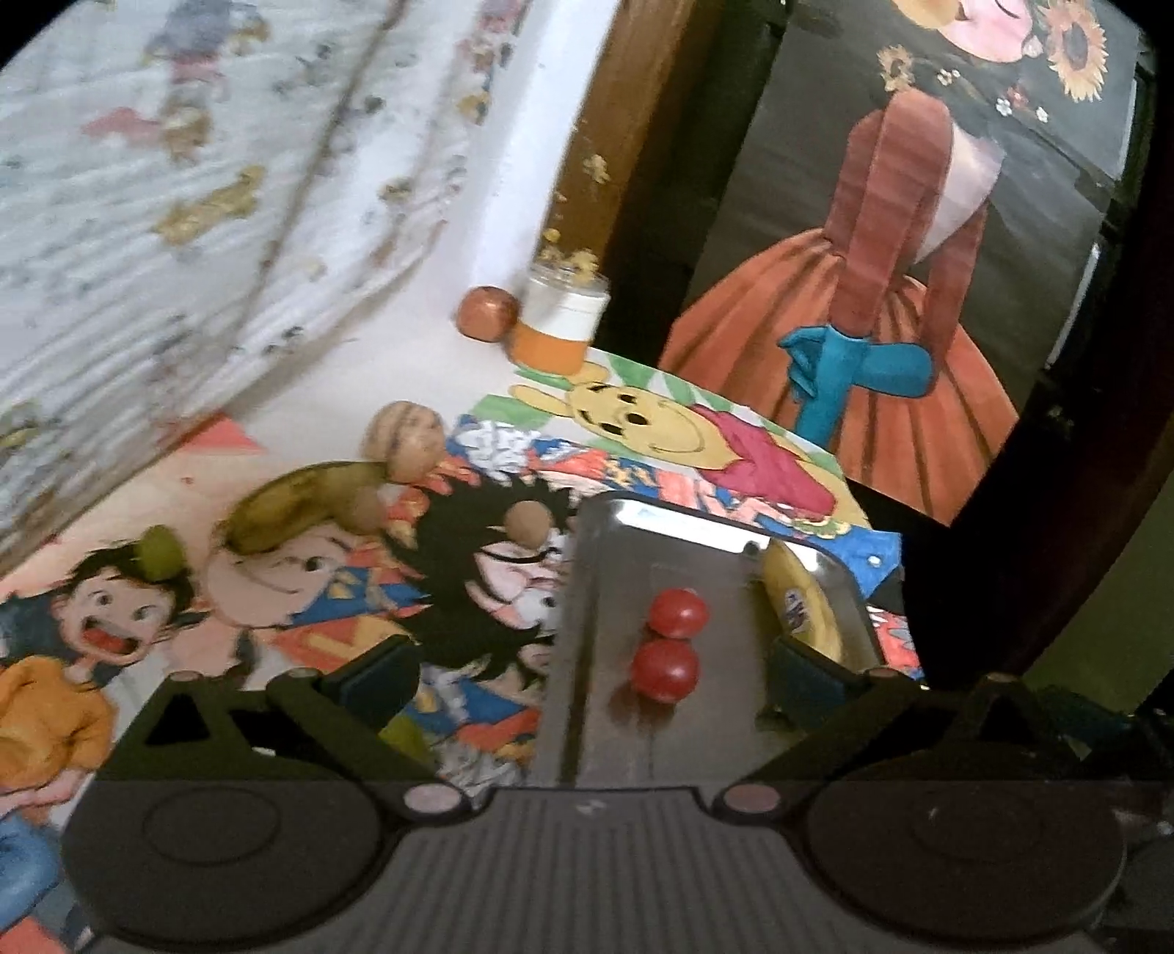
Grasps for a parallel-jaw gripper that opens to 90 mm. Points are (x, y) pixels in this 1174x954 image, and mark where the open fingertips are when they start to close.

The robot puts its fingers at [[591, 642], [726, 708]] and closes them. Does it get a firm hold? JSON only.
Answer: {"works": true}

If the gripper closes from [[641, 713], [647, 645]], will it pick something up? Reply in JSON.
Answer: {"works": true}

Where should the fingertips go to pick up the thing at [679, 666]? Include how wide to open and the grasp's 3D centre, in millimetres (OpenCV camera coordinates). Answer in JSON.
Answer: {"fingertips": [[612, 653], [704, 711]], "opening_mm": 54, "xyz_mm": [33, 85, 256]}

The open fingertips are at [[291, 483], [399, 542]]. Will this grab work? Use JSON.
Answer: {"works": true}

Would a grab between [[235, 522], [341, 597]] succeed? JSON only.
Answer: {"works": false, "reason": "off_balance"}

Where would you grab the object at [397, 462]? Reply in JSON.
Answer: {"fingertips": [[343, 439], [448, 484]]}

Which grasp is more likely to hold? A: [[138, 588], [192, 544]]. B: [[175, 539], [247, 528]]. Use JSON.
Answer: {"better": "A", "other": "slips"}

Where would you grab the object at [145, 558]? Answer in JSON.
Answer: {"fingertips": [[123, 575], [204, 550]]}

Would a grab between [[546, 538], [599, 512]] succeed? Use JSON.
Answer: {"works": false, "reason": "finger_hits_object"}

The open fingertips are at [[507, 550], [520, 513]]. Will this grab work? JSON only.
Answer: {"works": true}

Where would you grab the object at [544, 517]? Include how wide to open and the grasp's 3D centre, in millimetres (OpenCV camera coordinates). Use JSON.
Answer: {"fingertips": [[487, 534], [561, 534]], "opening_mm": 46, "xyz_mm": [-39, 15, 319]}

